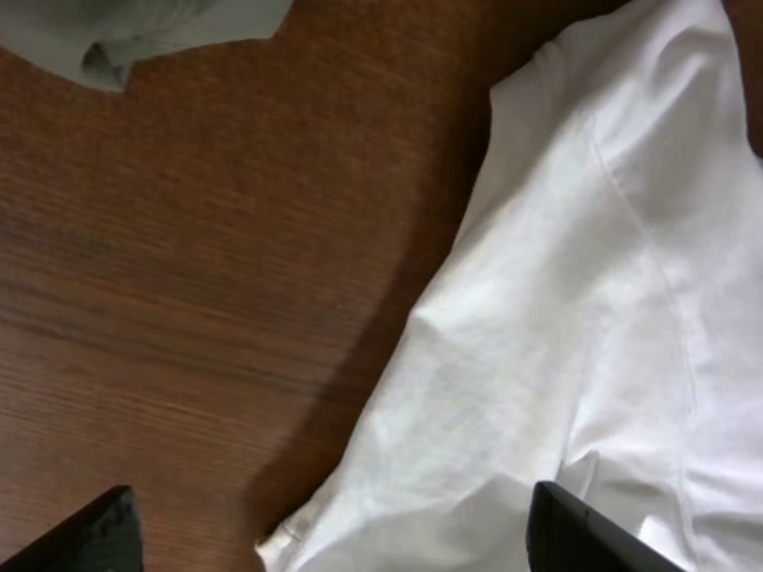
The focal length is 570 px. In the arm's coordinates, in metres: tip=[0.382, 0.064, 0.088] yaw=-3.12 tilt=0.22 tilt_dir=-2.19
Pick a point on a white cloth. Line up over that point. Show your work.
White cloth: at (643, 357)
Going straight down, the gripper lands at: (296, 334)
Error right in the picture ≈ 0.109 m
Error up in the picture ≈ -0.002 m
Picture right, in the arm's axes = (cos(yaw), sin(yaw)) = (cos(-3.12), sin(-3.12)) = (-1.000, -0.022)
Picture up, in the arm's axes = (-sin(yaw), cos(yaw)) = (0.022, -1.000)
Move = error right × picture right + error up × picture up = 0.109 × (-1.000, -0.022) + (-0.002) × (0.022, -1.000) = (-0.109, 0.000) m
New position = tip + move = (0.382, 0.064) + (-0.109, 0.000) = (0.273, 0.064) m
Distance to move = √((-0.109)² + 0.000²) = 0.109 m
Lined up already (within 0.02 m)? 0.109 ≥ 0.02, so no
